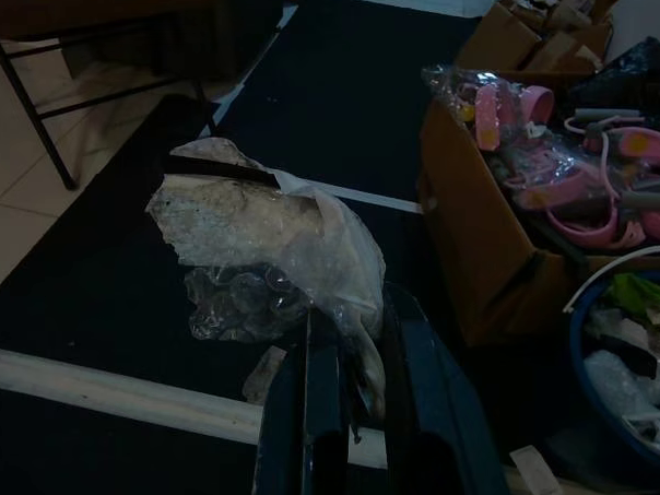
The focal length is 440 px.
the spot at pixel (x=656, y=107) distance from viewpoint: 32.9 inches
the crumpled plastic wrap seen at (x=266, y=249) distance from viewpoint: 4.0 inches
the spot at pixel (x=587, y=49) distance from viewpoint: 44.1 inches
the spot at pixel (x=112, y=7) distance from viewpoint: 34.3 inches
